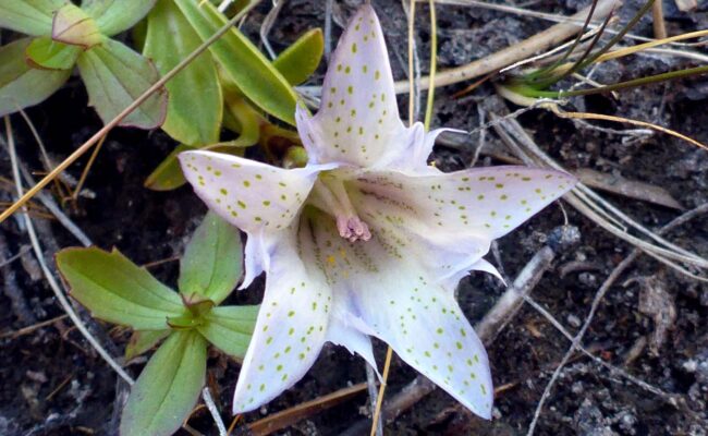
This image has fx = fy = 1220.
Query: What's the distance from my viewpoint to the green leaf seen at (118, 289), in centimeters? No need to be exact.
Result: 13 centimetres
Query: Determine the distance from the small stick seen at (49, 273) to the pale lavender petal seen at (467, 197). In centimeters, please. No need to be exact.
Result: 5 centimetres
Query: Estimate depth: the flower center seen at (339, 208). In centimeters, please. No need to be exact.
Result: 13 centimetres
Query: Please tell me whether pixel (496, 337) or the pale lavender petal seen at (467, 197) is farther from the camera.
Result: pixel (496, 337)
